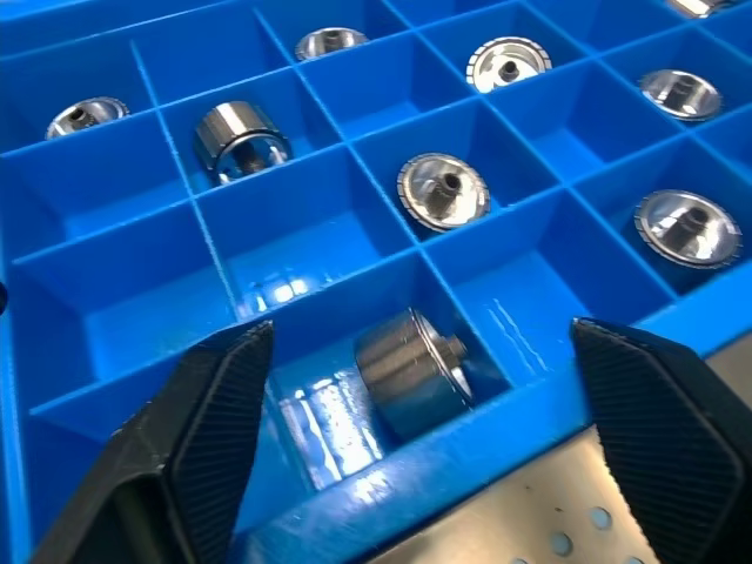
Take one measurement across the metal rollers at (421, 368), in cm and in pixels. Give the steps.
Real size ~ 3.0 cm
Opposite edges: (369, 397), (464, 346)
Size in pixels = sqrt((464 - 369)**2 + (397 - 346)**2) = 108 px
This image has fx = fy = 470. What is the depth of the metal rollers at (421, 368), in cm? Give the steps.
Depth = focal length * real size / size in pixels = 470 * 3.0 / 108 = 13.1 cm
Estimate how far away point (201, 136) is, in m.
0.166
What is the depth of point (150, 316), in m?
0.162
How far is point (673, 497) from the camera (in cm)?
6.9
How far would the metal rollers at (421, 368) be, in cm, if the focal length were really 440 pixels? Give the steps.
Depth = focal length * real size / size in pixels = 440 * 3.0 / 108 = 12.2 cm
